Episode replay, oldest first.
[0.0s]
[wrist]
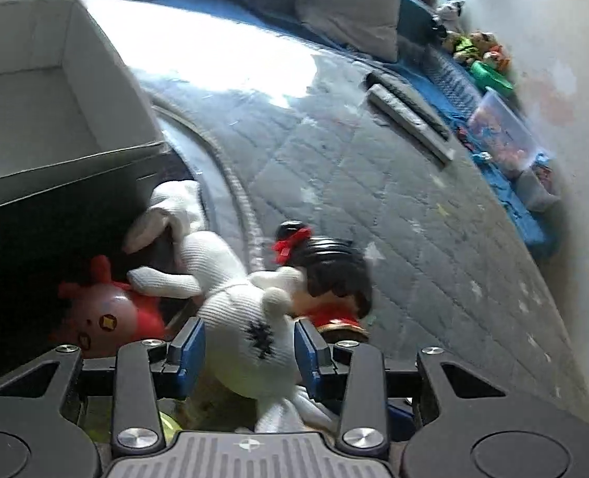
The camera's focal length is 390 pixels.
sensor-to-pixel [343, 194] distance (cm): 34.9
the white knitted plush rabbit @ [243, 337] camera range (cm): 16.0
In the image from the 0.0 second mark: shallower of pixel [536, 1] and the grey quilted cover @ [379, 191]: grey quilted cover @ [379, 191]
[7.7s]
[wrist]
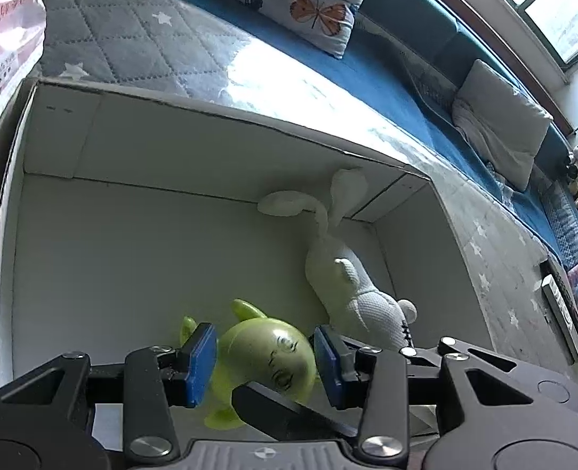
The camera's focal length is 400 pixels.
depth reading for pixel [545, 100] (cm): 206.9
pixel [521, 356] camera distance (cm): 39.8
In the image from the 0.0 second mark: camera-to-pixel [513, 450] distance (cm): 5.4
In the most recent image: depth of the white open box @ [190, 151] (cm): 20.1
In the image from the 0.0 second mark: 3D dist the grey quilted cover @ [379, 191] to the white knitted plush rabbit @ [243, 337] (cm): 26.4
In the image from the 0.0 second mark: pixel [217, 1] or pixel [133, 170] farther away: pixel [217, 1]
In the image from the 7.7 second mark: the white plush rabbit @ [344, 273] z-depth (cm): 21.8
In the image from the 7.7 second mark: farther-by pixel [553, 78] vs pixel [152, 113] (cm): 209.6
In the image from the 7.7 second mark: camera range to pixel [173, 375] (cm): 9.9
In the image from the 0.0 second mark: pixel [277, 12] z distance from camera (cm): 156.9
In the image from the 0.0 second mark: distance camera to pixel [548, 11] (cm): 152.4
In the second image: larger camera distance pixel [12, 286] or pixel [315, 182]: pixel [315, 182]
